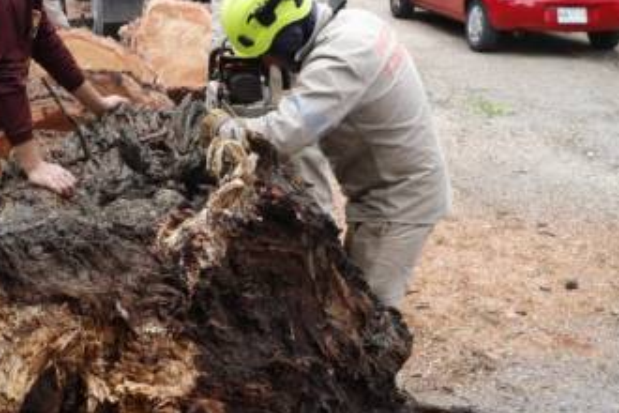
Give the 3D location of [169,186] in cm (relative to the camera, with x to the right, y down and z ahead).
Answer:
(-41, -6, 299)

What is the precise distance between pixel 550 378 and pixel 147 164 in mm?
2162

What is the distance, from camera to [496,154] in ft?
26.1

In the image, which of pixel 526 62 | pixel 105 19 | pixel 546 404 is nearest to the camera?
pixel 546 404

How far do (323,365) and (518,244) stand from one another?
3937mm

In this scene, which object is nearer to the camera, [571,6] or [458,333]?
[458,333]

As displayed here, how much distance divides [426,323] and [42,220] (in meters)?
3.13

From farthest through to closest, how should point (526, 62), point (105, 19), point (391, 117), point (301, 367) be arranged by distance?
1. point (526, 62)
2. point (105, 19)
3. point (391, 117)
4. point (301, 367)

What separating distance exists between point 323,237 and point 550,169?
5446mm

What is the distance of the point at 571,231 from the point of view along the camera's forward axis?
6.37 meters

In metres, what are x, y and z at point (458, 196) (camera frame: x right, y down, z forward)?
(0.99, -0.07, 6.93)

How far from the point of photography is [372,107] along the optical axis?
133 inches

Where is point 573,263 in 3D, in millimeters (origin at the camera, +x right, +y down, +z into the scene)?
(1475, 320, 5885)

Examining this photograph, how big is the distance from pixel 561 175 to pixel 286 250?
550cm

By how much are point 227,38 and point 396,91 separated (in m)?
0.57

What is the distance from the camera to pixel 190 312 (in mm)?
2141

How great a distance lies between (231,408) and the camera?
6.91 feet

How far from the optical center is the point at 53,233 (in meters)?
2.02

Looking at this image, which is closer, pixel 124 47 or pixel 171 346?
pixel 171 346

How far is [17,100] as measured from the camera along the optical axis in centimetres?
351

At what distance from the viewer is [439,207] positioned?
3.68 metres

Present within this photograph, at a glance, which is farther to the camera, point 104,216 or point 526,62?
point 526,62

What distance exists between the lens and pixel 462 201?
6.83m
